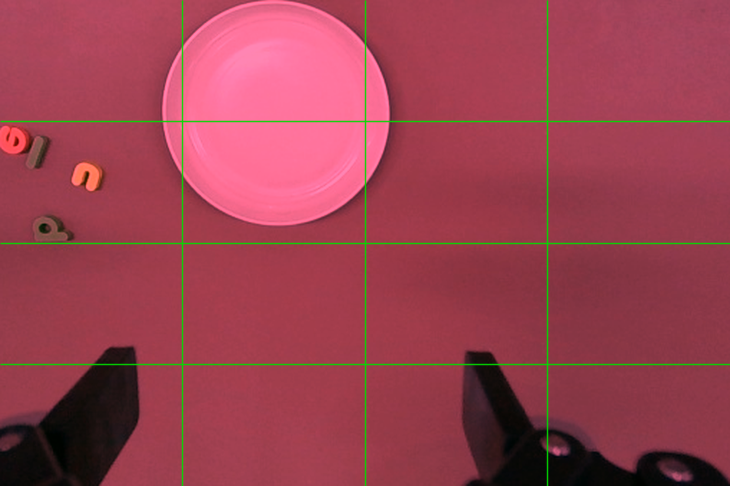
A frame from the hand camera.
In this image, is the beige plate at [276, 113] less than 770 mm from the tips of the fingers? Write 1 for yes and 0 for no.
1
